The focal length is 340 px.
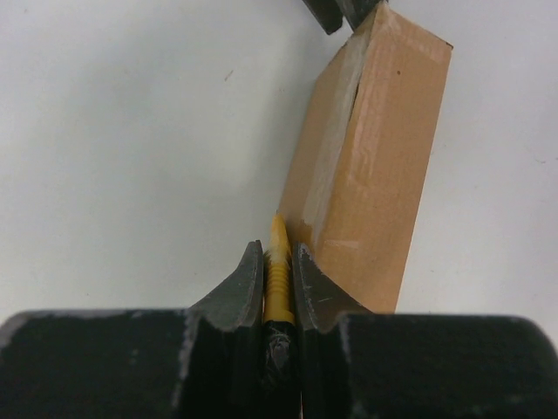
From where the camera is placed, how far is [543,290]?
1.049 feet

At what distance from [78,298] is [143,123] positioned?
4.83 inches

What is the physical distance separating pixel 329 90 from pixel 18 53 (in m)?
0.198

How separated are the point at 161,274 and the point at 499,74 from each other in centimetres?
34.4

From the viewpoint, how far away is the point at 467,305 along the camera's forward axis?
0.294m

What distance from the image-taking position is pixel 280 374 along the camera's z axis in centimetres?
8.4

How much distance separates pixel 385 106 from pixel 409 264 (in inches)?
6.11

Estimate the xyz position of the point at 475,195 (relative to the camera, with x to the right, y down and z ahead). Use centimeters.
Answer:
(17.7, -1.3, 30.0)

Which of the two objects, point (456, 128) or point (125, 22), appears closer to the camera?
point (125, 22)

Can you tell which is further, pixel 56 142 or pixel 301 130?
pixel 301 130

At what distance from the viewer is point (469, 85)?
304mm

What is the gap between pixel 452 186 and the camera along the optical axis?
29.4 cm

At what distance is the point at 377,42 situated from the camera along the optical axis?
17.7cm

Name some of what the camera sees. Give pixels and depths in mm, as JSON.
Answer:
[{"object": "express box", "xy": [374, 175], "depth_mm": 169}, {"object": "slim yellow utility knife", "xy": [277, 274], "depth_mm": 117}]

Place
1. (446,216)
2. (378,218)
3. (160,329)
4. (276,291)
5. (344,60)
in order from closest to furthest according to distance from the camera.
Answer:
(160,329) < (276,291) < (378,218) < (344,60) < (446,216)

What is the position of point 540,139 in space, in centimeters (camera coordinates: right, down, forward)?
(25.5, -6.8, 32.3)

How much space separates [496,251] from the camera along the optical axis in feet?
0.999

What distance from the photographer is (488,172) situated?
305 millimetres
